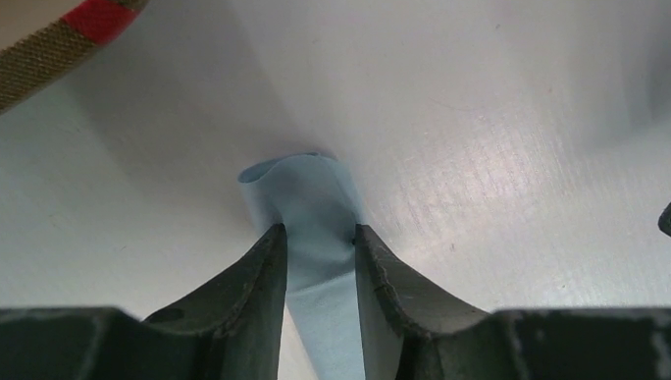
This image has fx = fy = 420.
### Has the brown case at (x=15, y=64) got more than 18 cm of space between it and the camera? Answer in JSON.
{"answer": false}

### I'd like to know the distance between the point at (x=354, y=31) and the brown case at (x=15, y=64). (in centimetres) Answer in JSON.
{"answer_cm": 8.9}

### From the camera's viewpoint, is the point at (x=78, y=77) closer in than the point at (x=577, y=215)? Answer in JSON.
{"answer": true}

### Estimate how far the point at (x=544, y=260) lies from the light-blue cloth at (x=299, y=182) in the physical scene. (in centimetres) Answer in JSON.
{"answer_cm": 9.7}

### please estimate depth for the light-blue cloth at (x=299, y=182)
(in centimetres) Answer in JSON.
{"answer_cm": 14.3}

